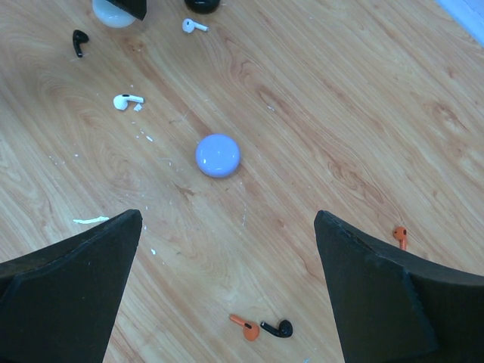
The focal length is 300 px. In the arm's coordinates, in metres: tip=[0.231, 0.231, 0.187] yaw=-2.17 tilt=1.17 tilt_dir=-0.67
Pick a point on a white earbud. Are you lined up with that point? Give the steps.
White earbud: pixel (119, 101)
Spot straight below the gripper: (205, 245)
Gap right in the image ~ -0.103 m
Gap up in the image ~ 0.155 m
Image right, in the arm's axes = (cos(yaw), sin(yaw)) = (cos(-2.17), sin(-2.17)) = (-0.564, -0.826)
Image up, in the arm's axes = (-sin(yaw), cos(yaw)) = (0.826, -0.564)
Move = gap right * image right + gap up * image up = -0.103 * (-0.564, -0.826) + 0.155 * (0.826, -0.564) = (0.186, -0.002) m
New position = tip + move = (0.231, 0.231) + (0.186, -0.002) = (0.417, 0.229) m
Distance to move = sqrt(0.186**2 + (-0.002)**2) = 0.186 m
Lined up (within 0.02 m)? 0.186 >= 0.02, so no
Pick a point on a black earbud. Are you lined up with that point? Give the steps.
Black earbud: pixel (284, 330)
Spot straight below the gripper: (205, 245)
Gap right in the image ~ 0.083 m
Gap up in the image ~ -0.084 m
Image right, in the arm's axes = (cos(yaw), sin(yaw)) = (cos(-2.17), sin(-2.17)) = (-0.564, -0.826)
Image up, in the arm's axes = (-sin(yaw), cos(yaw)) = (0.826, -0.564)
Move = gap right * image right + gap up * image up = 0.083 * (-0.564, -0.826) + (-0.084) * (0.826, -0.564) = (-0.116, -0.021) m
New position = tip + move = (0.231, 0.231) + (-0.116, -0.021) = (0.115, 0.210) m
Distance to move = sqrt((-0.116)**2 + (-0.021)**2) = 0.118 m
Lined up (within 0.02 m)? 0.118 >= 0.02, so no
